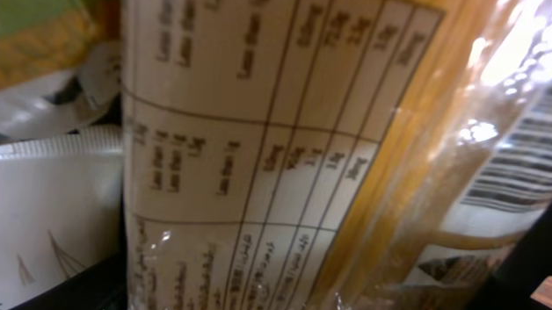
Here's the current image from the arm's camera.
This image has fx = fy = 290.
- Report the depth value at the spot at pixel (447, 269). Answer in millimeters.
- about 65mm
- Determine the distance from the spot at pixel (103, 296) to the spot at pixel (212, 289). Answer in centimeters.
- about 2.7cm
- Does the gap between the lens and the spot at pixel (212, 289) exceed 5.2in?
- no
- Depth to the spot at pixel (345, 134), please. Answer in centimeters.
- about 5.5cm
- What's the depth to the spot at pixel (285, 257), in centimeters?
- about 6.7cm
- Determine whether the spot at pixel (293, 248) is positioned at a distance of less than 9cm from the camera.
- yes
